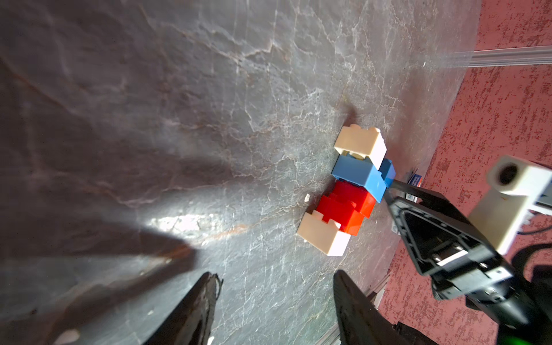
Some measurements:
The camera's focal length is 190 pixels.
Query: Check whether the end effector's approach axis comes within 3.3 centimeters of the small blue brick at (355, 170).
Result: No
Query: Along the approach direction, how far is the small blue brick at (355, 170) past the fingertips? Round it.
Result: 9 centimeters
